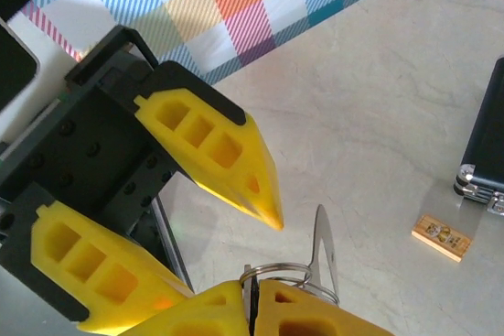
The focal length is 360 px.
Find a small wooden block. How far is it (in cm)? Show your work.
Pixel: (435, 233)
Opposite edges: (434, 248), (447, 226)
Size in pixels = √((447 - 434)² + (248 - 226)²) = 26 px
Real size ≈ 3.1 cm
Depth = focal length × real size / size in pixels = 360 × 3.1 / 26 = 42.9 cm
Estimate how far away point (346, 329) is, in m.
0.07
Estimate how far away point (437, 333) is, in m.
0.39
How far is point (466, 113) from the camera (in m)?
0.52
